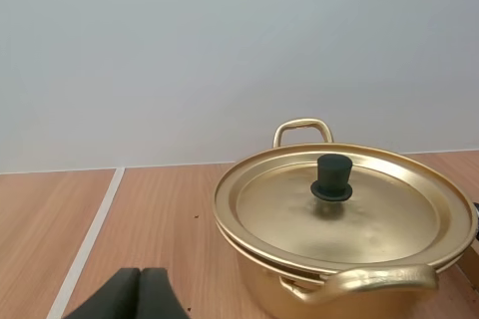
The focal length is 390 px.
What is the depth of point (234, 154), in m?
0.49
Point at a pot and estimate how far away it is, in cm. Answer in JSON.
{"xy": [343, 232], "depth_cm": 23.8}
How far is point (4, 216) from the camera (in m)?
0.43
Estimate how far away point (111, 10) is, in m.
0.41
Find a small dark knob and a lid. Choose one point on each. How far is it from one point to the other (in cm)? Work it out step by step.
Small dark knob: pixel (332, 187), depth ≈ 26.4 cm
Lid: pixel (361, 205), depth ≈ 25.9 cm
Difference across the image ≈ 2.1 cm
Depth difference = 26.4 - 25.9 = 0.5 cm
Distance = sqrt(difference across the image^2 + depth difference^2) = sqrt(2.1^2 + 0.5^2) = 2.2 cm
